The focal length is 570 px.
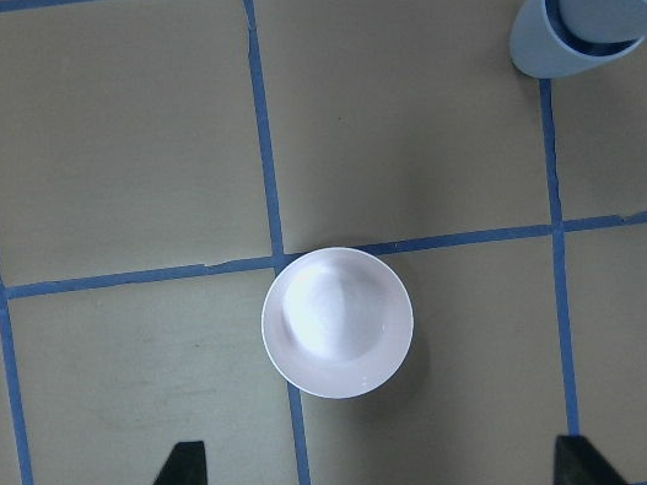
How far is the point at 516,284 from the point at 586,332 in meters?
0.07

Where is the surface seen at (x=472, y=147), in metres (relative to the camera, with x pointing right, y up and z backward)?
(0.127, 0.081, -0.484)

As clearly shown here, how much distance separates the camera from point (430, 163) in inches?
19.09

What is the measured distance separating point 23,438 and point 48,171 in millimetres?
234

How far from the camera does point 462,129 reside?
484 mm

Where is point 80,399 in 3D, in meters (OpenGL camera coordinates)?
(-0.211, -0.136, -0.496)

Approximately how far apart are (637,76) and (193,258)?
1.344ft

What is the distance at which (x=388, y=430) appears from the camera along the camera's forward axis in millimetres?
497

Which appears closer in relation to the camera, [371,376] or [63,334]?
[371,376]

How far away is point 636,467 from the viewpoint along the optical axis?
19.60 inches

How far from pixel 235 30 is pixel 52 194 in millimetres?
208

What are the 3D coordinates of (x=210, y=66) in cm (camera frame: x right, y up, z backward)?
(-9.5, 14.8, -48.2)

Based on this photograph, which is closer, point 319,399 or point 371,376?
point 371,376

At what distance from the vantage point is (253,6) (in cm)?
47.9

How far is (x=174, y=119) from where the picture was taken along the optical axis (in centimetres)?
48.4

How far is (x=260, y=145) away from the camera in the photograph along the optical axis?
0.48 m

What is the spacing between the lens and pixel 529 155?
48.5 cm

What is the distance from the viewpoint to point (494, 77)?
1.579 feet

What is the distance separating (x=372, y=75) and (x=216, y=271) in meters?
0.21

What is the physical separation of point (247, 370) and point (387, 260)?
0.505ft
